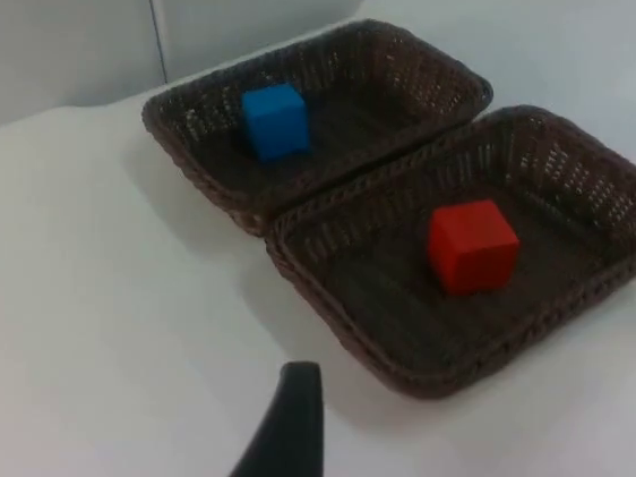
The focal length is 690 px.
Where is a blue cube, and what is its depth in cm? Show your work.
Location: (274, 109)
Opposite edges: (269, 88), (284, 154)
Size in pixels = sqrt((284 - 269)^2 + (154 - 88)^2) = 68 px
Real size ≈ 6.4 cm
Distance from the camera = focal length * real size / size in pixels = 690 * 6.4 / 68 = 64.9 cm
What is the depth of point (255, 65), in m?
0.687
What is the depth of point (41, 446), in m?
0.473
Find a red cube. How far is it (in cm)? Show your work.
Location: (473, 245)
Opposite edges: (428, 256), (517, 238)
Size in pixels = sqrt((517 - 428)^2 + (256 - 238)^2) = 91 px
Real size ≈ 6.9 cm
Distance from the camera = focal length * real size / size in pixels = 690 * 6.9 / 91 = 52.3 cm
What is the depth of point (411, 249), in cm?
57.2
